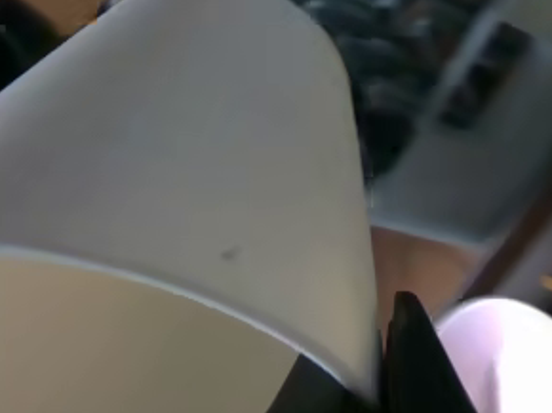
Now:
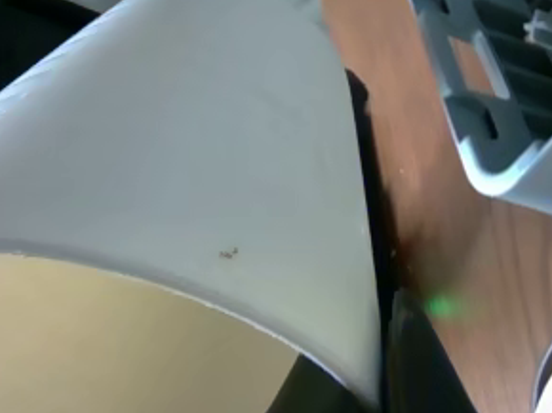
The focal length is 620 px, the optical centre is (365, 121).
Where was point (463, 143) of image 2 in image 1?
hidden
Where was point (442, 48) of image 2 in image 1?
hidden
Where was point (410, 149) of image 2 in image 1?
hidden
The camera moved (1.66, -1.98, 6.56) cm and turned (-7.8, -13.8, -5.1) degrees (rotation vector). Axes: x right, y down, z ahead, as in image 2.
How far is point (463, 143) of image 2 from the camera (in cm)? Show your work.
Same point in image 1: hidden, so can't triangulate
Depth by eye ≈ 27.1 cm
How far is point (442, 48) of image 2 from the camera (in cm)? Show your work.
Same point in image 1: hidden, so can't triangulate
Depth by eye ≈ 31.8 cm
